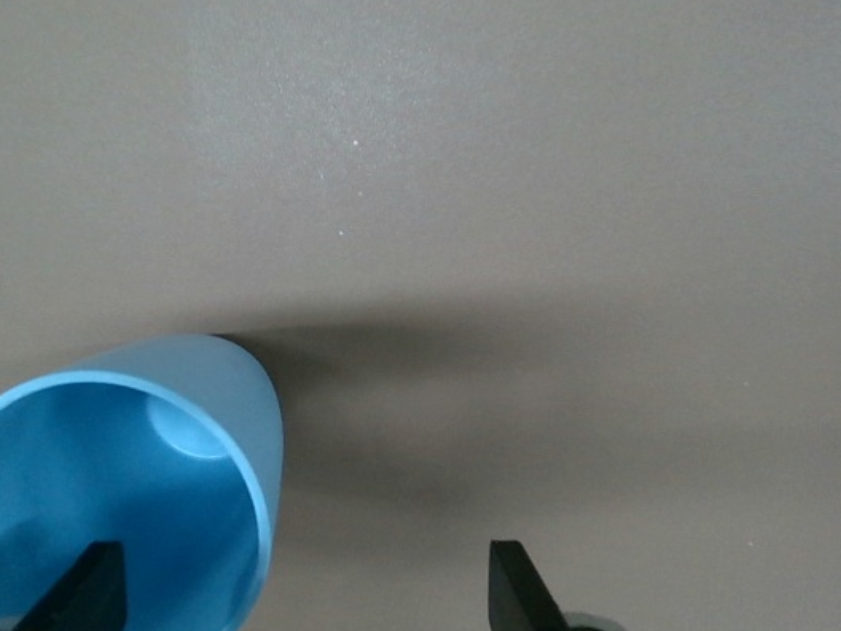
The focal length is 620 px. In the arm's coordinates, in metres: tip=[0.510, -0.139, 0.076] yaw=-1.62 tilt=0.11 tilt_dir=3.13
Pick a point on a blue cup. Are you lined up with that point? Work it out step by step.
Blue cup: at (145, 445)
Spot straight below the gripper: (320, 436)
Error right in the image ≈ -0.068 m
Error up in the image ≈ 0.000 m
Image right, in the arm's axes = (cos(yaw), sin(yaw)) = (cos(-1.62), sin(-1.62)) = (-0.049, -0.999)
Image up, in the arm's axes = (-sin(yaw), cos(yaw)) = (0.999, -0.049)
Move = error right · image right + error up · image up = -0.068 · (-0.049, -0.999) + 0.000 · (0.999, -0.049) = (0.003, 0.068) m
Target = tip + move = (0.510, -0.139) + (0.003, 0.068) = (0.513, -0.071) m
Distance to move = √(0.003² + 0.068²) = 0.068 m
Lined up (within 0.02 m)? 0.068 ≥ 0.02, so no
